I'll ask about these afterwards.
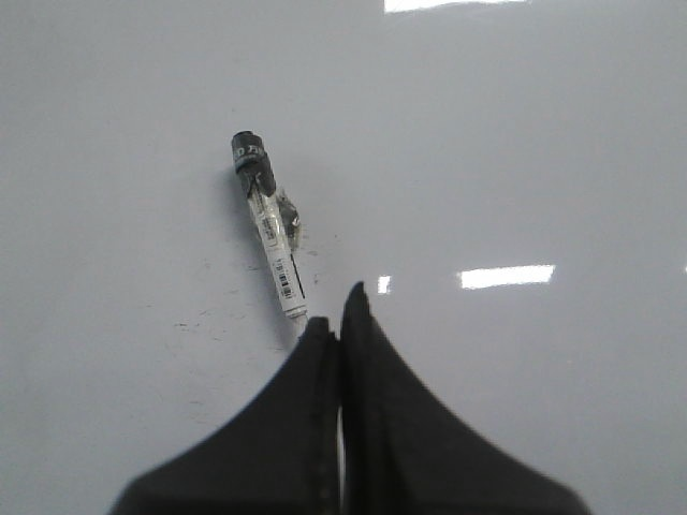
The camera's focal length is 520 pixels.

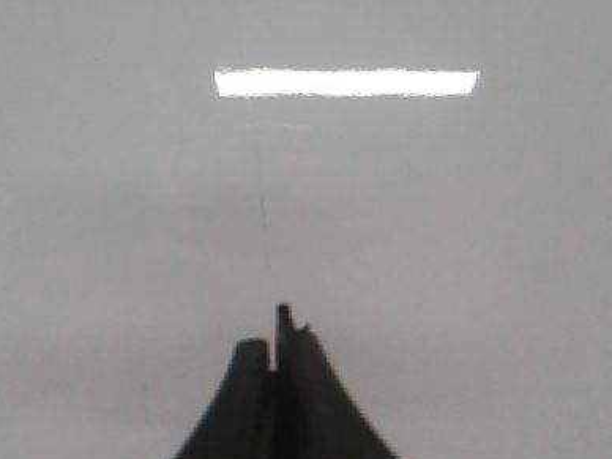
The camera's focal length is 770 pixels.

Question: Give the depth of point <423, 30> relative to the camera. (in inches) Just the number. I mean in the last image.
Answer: 12.2

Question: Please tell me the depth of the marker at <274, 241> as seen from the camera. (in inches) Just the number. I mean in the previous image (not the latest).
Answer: 12.7

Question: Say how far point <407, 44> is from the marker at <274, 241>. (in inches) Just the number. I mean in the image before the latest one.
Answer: 6.3

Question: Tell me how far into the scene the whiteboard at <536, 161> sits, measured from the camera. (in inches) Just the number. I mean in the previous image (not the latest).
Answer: 13.5

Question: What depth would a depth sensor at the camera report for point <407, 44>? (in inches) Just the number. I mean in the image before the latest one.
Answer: 13.9

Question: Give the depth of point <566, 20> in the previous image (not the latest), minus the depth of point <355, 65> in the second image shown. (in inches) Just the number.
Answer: 1.9

